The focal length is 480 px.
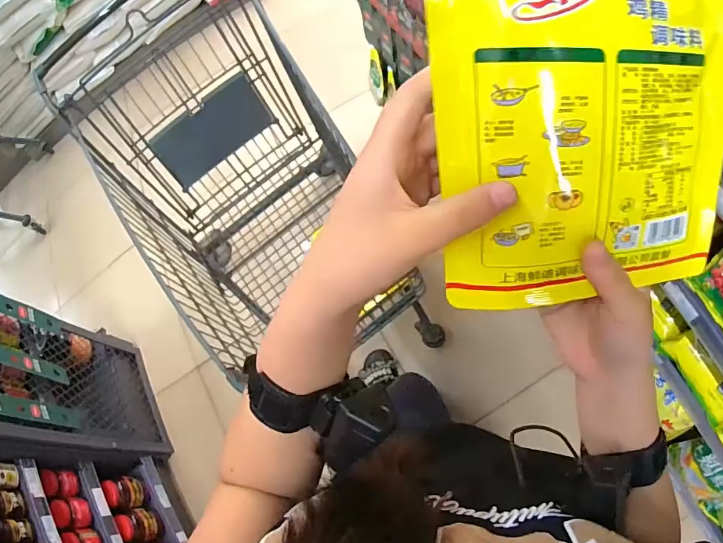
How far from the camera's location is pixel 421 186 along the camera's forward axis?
251 millimetres

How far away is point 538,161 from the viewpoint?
0.685 feet

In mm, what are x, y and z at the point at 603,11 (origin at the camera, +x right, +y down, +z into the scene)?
(102, -117, 171)

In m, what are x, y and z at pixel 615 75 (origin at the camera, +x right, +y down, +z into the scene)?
(0.113, -0.091, 0.185)

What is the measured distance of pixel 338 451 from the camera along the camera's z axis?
311 millimetres

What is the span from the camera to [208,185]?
1.13 m

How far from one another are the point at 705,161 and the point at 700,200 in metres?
0.02

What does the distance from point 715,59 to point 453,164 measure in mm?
153

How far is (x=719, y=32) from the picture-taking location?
17.3 cm

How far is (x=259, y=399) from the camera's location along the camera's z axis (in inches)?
11.31

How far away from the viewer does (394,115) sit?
21.5 cm

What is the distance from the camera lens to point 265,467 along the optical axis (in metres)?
0.31

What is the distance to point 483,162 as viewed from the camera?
0.22 m

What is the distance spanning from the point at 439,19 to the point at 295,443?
266 mm

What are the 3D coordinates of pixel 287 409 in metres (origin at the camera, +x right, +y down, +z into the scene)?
(-0.047, 0.083, 0.283)
